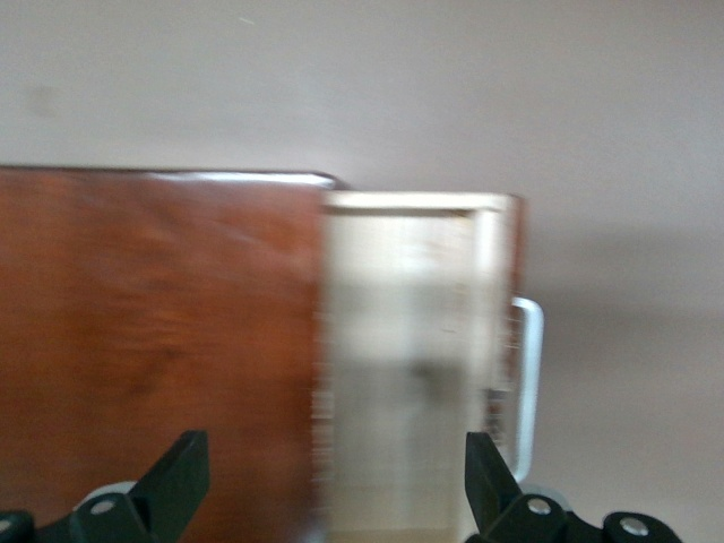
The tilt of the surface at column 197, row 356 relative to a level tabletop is 0 degrees.
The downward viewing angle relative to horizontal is 80 degrees.
